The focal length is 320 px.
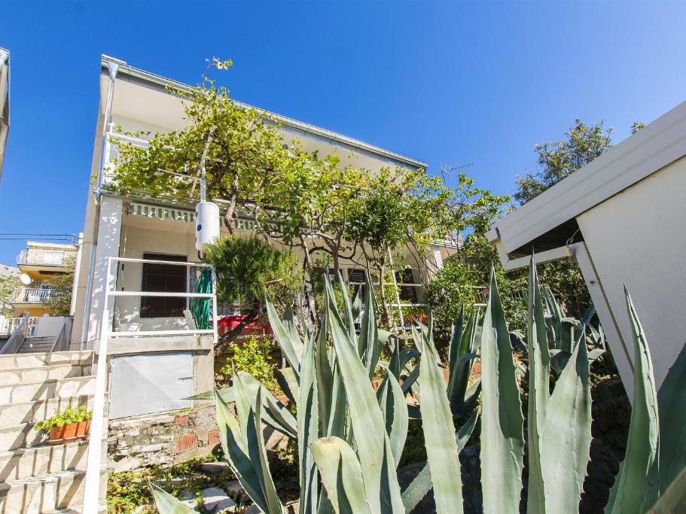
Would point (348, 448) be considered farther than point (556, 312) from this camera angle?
No

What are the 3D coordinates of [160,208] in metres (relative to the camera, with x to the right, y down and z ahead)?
(-4.26, -1.13, 7.66)

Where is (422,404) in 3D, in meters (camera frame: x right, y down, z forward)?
(0.28, 0.53, 1.15)

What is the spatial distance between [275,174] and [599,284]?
6.87 meters

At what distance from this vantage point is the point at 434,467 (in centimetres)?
106

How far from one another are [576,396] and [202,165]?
6.90 meters

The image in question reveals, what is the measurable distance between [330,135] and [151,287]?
8.31m

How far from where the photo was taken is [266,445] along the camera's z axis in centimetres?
385

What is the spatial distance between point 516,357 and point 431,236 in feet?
13.3

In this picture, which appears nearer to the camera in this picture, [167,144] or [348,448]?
[348,448]

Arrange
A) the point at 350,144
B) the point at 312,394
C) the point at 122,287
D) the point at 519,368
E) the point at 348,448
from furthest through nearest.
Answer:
the point at 350,144, the point at 122,287, the point at 519,368, the point at 312,394, the point at 348,448

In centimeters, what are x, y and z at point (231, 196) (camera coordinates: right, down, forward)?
(-268, -146, 785)

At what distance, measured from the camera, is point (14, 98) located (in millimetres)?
9300

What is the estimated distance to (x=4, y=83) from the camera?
26.0 ft

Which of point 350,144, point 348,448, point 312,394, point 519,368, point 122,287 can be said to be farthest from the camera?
point 350,144

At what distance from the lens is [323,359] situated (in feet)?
5.73

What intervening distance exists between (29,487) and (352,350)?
3497 millimetres

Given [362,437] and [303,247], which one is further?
[303,247]

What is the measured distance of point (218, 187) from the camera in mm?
8033

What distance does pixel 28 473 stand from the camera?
10.4 feet

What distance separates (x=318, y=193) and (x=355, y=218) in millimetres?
963

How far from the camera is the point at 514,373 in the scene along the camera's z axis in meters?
1.04

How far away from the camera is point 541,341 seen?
1.13m
